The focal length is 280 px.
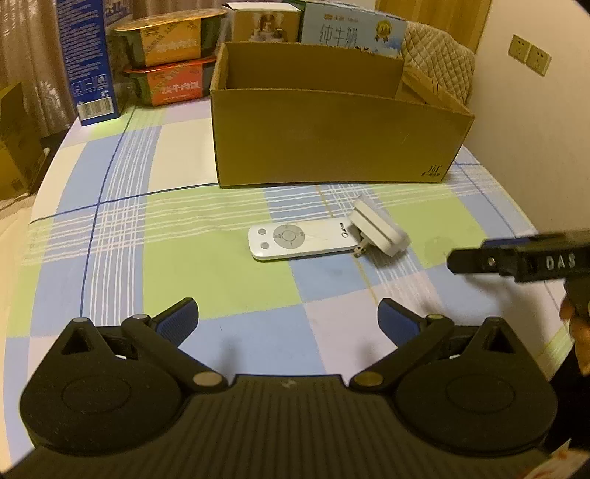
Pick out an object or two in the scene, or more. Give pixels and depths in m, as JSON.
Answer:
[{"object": "open cardboard box", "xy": [332, 144], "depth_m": 0.297}, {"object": "checked tablecloth", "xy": [221, 273], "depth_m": 0.256}, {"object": "white remote control", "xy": [301, 238], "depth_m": 0.274}]

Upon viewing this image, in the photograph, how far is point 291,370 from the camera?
8.05 inches

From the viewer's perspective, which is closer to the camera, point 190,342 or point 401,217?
point 190,342

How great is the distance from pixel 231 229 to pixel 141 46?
358 mm

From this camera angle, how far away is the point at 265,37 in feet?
1.380

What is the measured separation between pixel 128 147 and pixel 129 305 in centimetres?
26.9

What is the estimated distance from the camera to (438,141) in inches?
12.15

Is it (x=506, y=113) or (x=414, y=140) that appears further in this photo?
(x=506, y=113)

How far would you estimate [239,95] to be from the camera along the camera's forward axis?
0.235 meters

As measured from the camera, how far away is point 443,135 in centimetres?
30.0

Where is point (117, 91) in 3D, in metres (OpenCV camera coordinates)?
(-0.319, -0.266, 0.390)

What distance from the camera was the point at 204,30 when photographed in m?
0.353

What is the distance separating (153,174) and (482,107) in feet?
3.562

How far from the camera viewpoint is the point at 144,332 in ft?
0.257

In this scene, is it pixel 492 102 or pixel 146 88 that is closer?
pixel 146 88

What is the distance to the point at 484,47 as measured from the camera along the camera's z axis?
2.108 feet

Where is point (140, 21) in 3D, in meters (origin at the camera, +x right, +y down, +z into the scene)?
(-0.264, -0.380, 0.325)

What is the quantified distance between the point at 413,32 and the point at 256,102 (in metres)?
0.679
